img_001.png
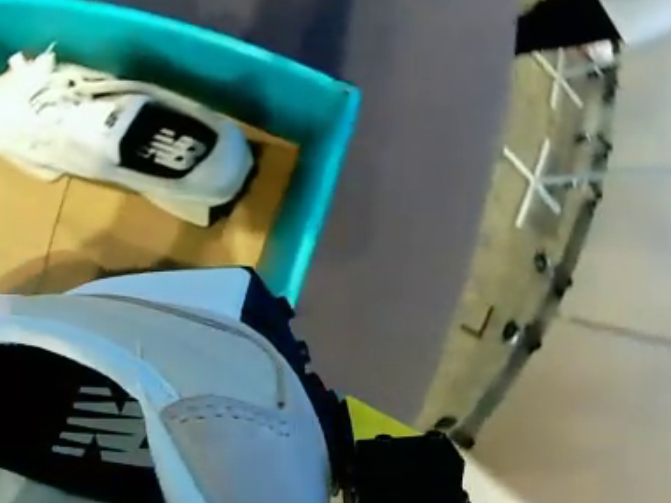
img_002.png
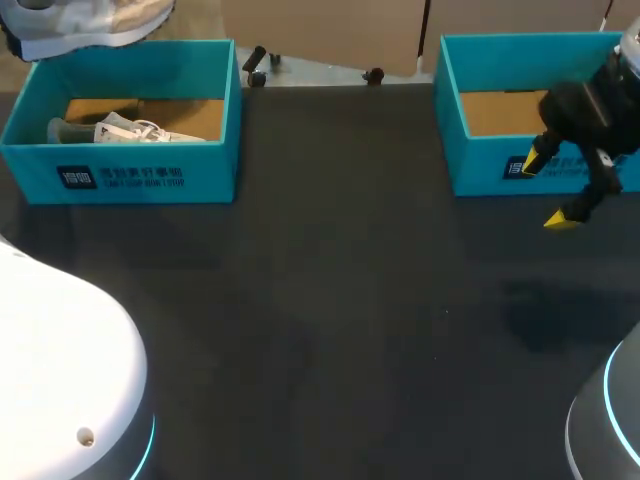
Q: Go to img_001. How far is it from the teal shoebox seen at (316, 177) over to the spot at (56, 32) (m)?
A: 0.258 m
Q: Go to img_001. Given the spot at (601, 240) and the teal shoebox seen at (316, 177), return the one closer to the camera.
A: the teal shoebox seen at (316, 177)
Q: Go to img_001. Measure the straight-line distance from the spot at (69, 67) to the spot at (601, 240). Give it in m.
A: 1.821 m
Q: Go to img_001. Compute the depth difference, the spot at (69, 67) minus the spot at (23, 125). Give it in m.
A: 0.035 m
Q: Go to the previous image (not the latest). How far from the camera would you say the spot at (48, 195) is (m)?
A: 0.281 m
